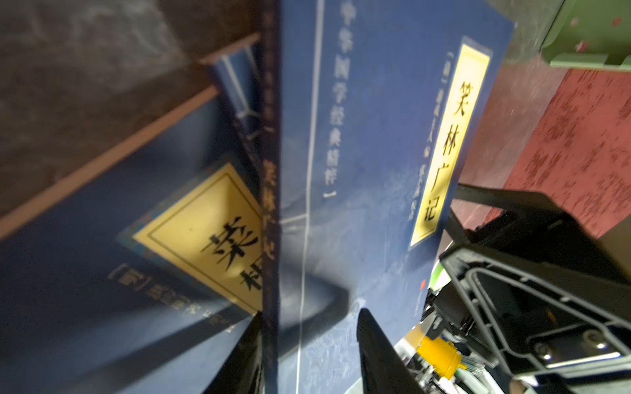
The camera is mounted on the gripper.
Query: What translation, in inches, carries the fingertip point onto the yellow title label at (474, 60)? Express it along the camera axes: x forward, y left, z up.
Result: [0.0, -2.7, 4.1]
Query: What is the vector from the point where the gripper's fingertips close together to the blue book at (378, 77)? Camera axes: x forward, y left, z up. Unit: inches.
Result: [-1.3, -0.7, 3.2]
